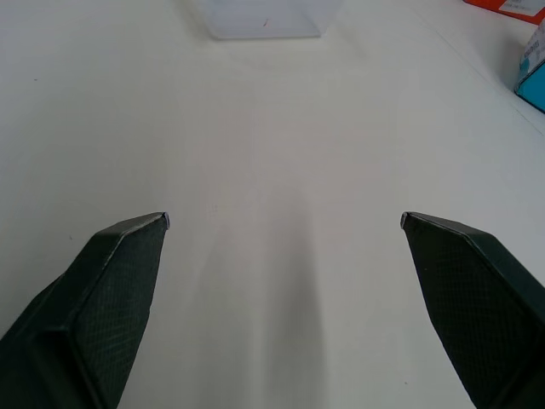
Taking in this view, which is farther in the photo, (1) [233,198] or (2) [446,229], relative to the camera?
(1) [233,198]

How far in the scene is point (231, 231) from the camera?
0.15 m

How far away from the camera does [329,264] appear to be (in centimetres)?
15.5

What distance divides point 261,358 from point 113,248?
3.27 inches

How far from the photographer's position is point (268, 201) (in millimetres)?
169

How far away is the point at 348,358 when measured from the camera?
0.435ft

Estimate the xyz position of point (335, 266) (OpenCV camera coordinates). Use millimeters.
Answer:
(31, 29, 154)

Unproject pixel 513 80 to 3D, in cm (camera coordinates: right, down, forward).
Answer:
(24.1, -12.0, 32.8)

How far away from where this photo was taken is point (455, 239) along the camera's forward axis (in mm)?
73

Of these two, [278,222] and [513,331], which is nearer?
[513,331]

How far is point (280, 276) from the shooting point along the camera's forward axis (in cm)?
14.7

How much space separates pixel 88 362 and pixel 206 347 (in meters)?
0.07

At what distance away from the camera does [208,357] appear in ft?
0.40

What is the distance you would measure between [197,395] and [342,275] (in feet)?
0.25

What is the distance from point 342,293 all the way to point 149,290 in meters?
0.09

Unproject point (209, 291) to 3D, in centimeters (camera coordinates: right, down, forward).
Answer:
(-2.4, 3.6, 13.6)

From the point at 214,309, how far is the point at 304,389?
4.5cm

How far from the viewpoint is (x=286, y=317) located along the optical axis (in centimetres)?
13.8

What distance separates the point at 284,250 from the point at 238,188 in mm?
39

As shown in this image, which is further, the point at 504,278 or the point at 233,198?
the point at 233,198

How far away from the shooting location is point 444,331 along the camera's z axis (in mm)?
78
